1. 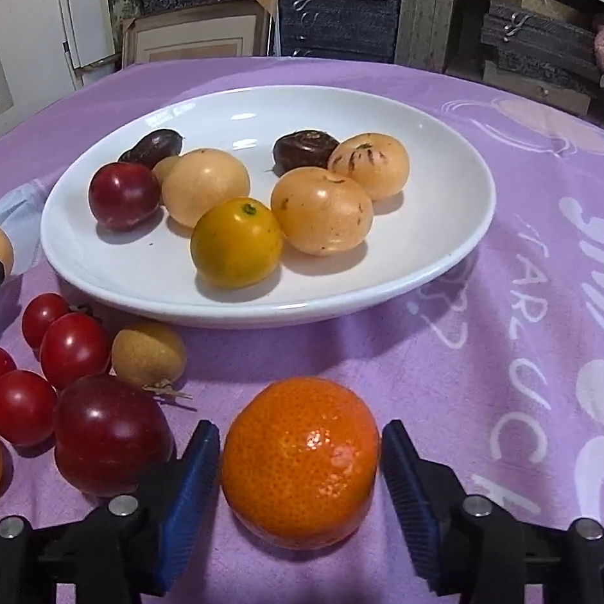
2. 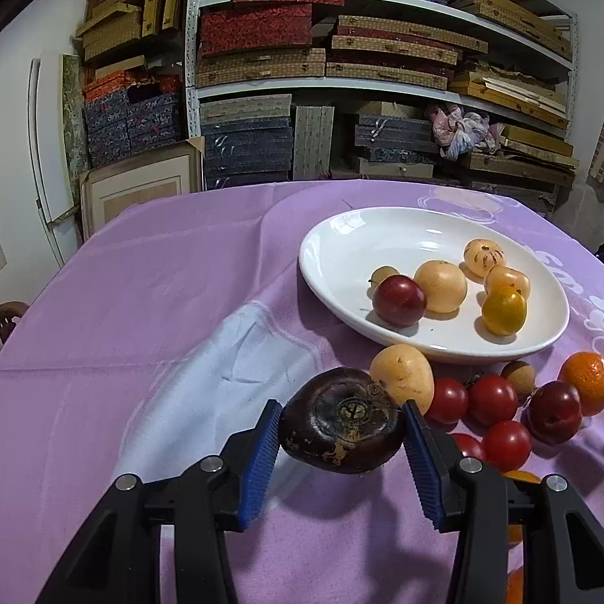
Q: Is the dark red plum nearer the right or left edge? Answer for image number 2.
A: right
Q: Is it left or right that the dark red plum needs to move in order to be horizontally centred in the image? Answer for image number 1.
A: right
